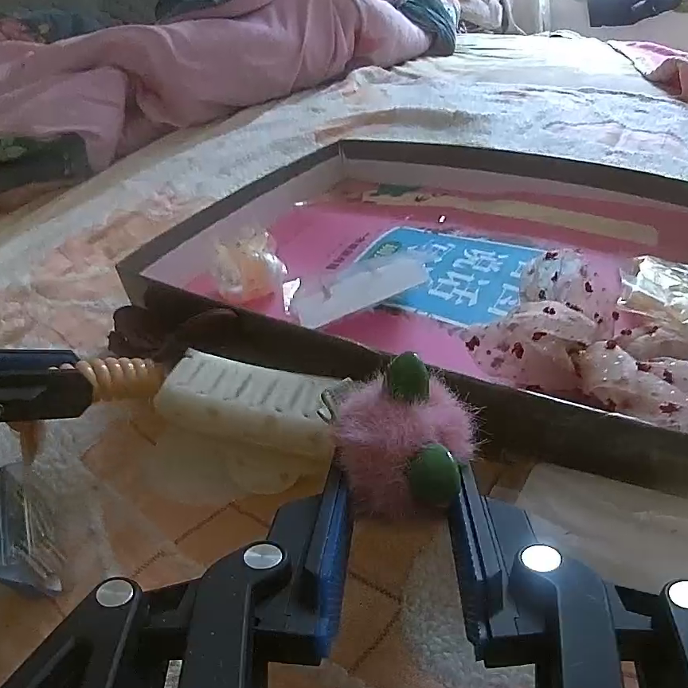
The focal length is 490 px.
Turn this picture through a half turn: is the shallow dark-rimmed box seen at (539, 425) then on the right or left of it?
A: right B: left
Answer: B
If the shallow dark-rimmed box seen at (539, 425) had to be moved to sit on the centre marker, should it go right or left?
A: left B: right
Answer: A
